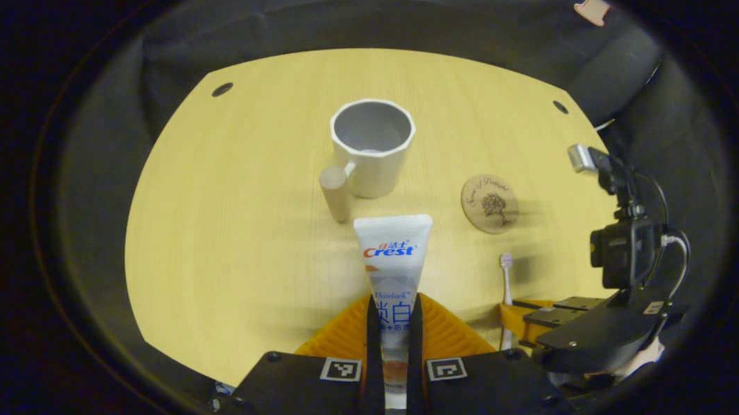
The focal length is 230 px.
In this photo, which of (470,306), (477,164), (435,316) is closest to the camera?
(435,316)

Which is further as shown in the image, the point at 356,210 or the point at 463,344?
the point at 356,210

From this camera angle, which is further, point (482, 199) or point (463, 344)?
point (482, 199)

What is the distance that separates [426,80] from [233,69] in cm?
52.9

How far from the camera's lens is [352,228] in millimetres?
274

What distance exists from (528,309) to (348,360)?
0.239m

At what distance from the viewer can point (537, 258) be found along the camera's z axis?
0.262 meters

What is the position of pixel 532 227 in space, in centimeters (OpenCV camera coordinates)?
(25.4, 3.6, 28.2)

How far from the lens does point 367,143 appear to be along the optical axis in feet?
0.974

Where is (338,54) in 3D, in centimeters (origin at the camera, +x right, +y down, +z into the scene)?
(-9.2, -43.1, 43.0)

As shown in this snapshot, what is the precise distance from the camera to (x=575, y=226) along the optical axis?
289 mm

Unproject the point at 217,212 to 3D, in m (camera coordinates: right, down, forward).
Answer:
(-0.227, 0.009, 0.278)

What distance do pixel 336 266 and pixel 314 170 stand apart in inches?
6.04

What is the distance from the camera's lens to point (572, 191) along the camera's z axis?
32.0 centimetres

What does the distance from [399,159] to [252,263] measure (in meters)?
0.230

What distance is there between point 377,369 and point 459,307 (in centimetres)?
21.4

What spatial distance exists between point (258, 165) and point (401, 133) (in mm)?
220

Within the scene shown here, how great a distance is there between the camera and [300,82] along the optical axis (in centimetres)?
39.0

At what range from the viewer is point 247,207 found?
282 mm

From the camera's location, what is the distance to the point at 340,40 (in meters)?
0.384

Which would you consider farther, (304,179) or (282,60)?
(282,60)

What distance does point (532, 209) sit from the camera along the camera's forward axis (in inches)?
11.62

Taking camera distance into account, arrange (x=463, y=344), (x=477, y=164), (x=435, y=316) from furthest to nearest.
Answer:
(x=477, y=164) > (x=435, y=316) > (x=463, y=344)
